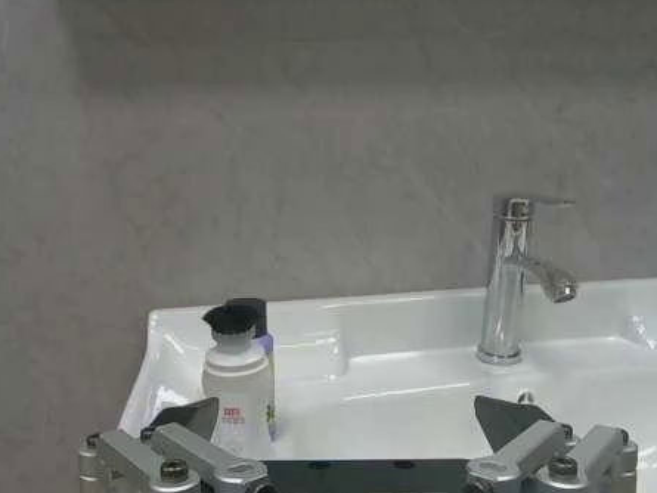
Question: How far does the point at <417, 365> lie from the point of view of this shot? Use inches. Leave out the unit.
Answer: 25.9

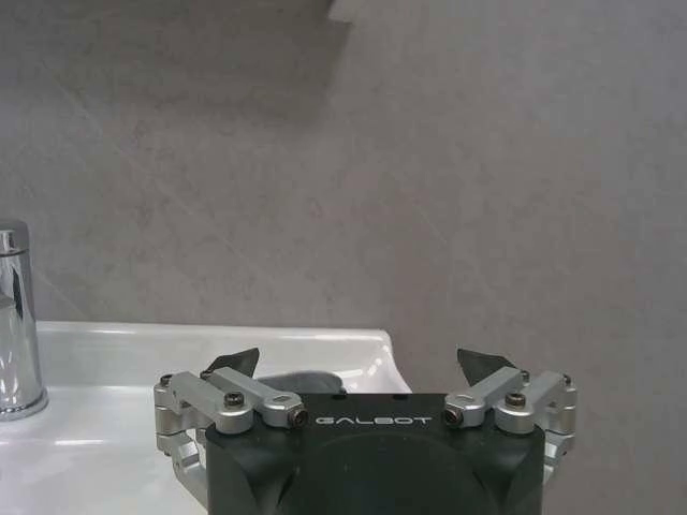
Question: How far does the point at <510, 175> lie from the point of view of this shot? Use inches. Leave out the unit.
Answer: 21.1

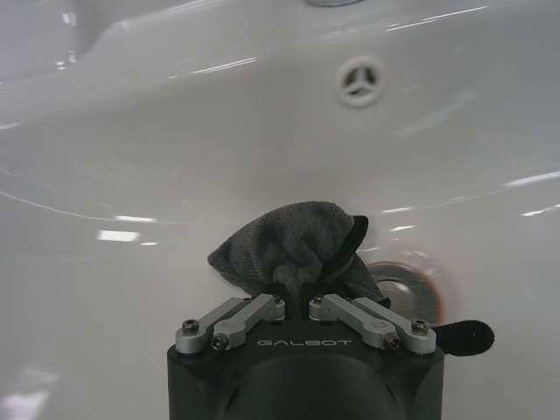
Question: How far does the point at <123, 299> lie from the point of view of this shot? Use inches. Leave out the unit.
Answer: 10.3

